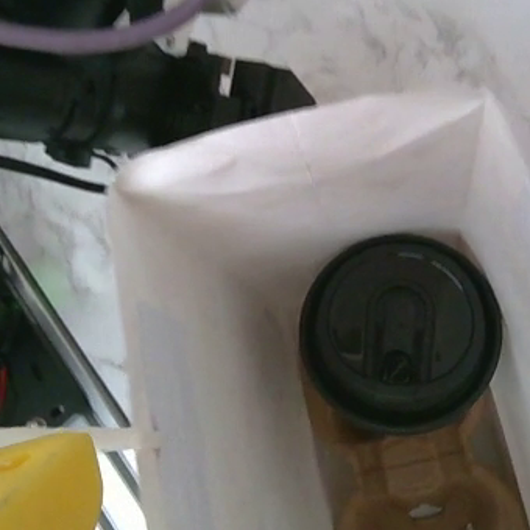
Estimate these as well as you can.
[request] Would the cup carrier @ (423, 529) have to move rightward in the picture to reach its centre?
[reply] No
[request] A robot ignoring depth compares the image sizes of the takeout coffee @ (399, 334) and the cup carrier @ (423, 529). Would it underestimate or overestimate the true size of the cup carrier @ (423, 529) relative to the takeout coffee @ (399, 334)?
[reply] Underestimate
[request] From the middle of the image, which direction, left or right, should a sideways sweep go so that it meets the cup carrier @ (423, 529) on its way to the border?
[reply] Right
